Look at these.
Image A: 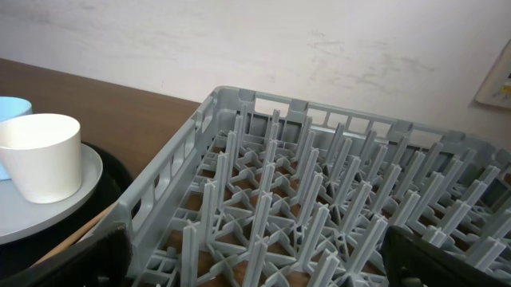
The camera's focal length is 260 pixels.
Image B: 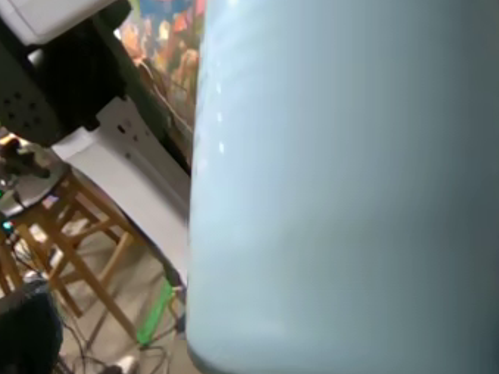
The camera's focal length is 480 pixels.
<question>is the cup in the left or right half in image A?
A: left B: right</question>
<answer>A</answer>
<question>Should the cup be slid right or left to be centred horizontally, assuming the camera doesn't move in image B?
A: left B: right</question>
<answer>A</answer>
